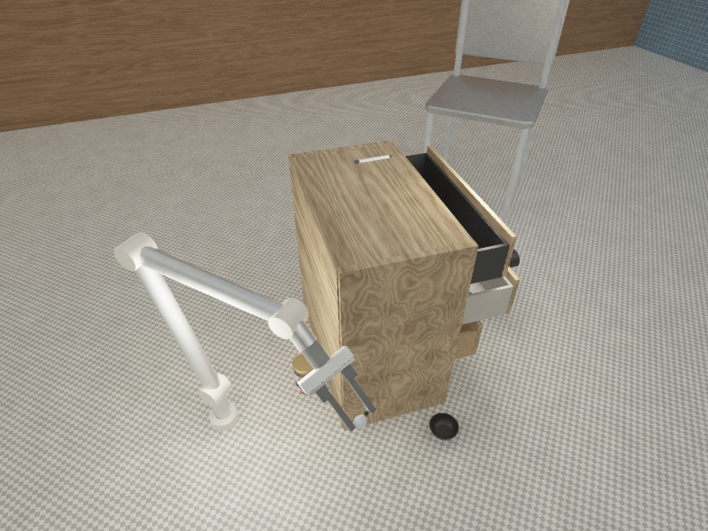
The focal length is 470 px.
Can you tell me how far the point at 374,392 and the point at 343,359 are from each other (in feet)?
0.985

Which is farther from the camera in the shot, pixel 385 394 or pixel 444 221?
pixel 385 394

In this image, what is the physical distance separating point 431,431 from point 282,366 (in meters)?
0.498

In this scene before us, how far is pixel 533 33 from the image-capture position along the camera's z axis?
195.3 centimetres

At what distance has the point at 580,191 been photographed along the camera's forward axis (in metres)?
2.278

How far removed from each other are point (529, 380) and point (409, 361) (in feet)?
1.575

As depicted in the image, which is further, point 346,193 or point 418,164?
point 418,164

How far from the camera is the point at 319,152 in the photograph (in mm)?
1339

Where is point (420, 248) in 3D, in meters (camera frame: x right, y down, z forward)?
(0.142, -0.037, 1.008)

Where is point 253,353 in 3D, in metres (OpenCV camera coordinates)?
(-0.325, 0.285, 1.537)

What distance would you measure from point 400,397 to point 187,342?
1.908 feet

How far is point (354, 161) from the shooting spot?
51.16 inches

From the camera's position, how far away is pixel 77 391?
1429 millimetres

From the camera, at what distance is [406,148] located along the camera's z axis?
2629 millimetres

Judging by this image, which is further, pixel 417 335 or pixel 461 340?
pixel 461 340

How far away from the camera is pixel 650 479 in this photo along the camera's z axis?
122.0 cm

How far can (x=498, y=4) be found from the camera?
76.57 inches

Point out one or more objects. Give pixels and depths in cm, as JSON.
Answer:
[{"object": "bowl", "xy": [443, 426], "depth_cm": 133.3}]
